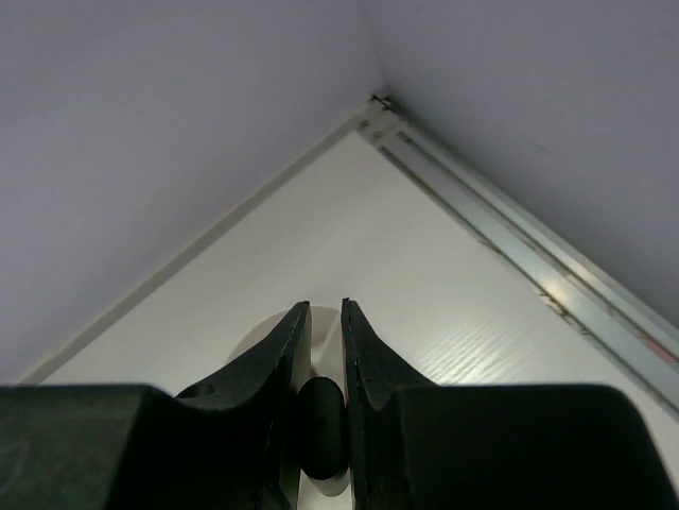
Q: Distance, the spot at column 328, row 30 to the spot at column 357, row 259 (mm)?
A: 253 millimeters
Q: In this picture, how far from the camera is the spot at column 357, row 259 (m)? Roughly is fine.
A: 0.43 meters
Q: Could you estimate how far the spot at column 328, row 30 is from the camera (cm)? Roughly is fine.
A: 45 centimeters
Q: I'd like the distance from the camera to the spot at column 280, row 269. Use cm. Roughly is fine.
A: 46 centimeters
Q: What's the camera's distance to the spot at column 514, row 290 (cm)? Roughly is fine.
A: 37 centimeters
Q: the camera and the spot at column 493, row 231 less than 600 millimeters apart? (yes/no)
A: yes
